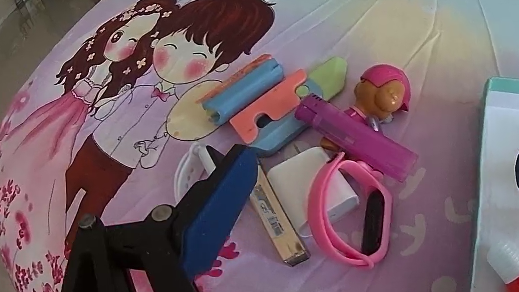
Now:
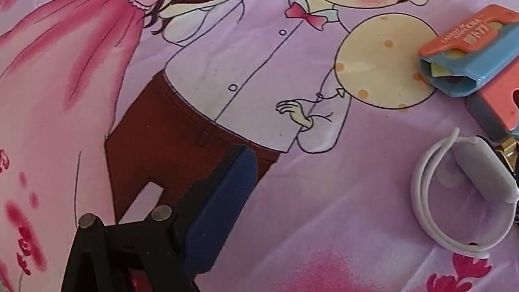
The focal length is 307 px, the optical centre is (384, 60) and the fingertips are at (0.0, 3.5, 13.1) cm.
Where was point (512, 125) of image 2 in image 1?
[249, 139]
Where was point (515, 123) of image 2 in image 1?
[252, 138]
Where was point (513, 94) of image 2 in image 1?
[256, 117]
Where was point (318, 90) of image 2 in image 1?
[155, 134]
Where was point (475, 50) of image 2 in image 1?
[222, 91]
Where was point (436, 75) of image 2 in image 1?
[210, 115]
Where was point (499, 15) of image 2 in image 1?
[256, 61]
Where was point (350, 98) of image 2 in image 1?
[169, 136]
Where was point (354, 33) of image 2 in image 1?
[181, 99]
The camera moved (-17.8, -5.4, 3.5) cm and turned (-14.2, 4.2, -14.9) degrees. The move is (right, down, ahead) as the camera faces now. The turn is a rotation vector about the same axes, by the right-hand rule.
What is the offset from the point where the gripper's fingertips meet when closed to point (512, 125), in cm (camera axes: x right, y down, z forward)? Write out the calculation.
In image 1: (249, 139)
Lens distortion: too large to triangulate
Depth by eye ≈ 15.1 cm
Right of the camera ≈ 6.8 cm
Down from the camera ≈ 3.4 cm
From the fingertips = (right, down, depth) - fingertips = (6.8, 3.4, 15.1) - (0.0, 3.5, 13.1) = (6.8, -0.1, 2.0) cm
Is that point where the fingertips would close? no
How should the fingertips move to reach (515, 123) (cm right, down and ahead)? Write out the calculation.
In image 1: (252, 138)
Lens distortion: too large to triangulate
Depth by eye ≈ 15.1 cm
Right of the camera ≈ 7.0 cm
Down from the camera ≈ 3.3 cm
From the fingertips = (right, down, depth) - fingertips = (7.0, 3.3, 15.1) - (0.0, 3.5, 13.1) = (7.0, -0.2, 2.0) cm
Is that point where the fingertips would close? no
